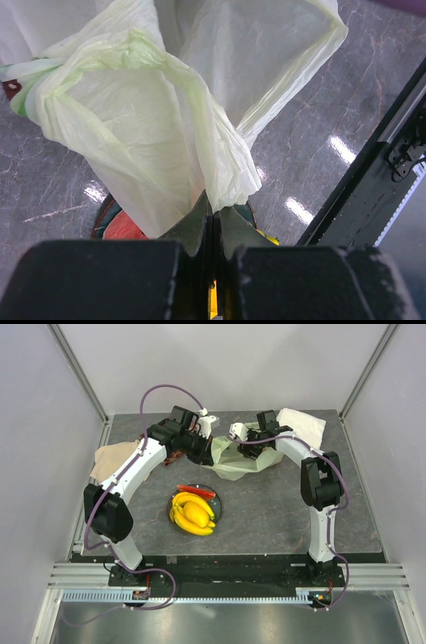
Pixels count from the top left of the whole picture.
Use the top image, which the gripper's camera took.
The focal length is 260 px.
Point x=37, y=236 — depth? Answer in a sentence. The range from the camera to point x=37, y=236 is 289 millimetres.
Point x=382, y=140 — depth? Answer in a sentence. The range from the camera to point x=382, y=140 is 463 millimetres.
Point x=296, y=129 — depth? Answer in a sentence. The range from the camera to point x=296, y=129 is 393 millimetres.
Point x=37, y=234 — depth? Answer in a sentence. The range from the camera to point x=37, y=234 is 289 millimetres.
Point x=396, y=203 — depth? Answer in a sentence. The range from the camera to point x=396, y=203 is 492 millimetres.
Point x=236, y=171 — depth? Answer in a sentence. The range from the camera to point x=236, y=171 is 121 millimetres.
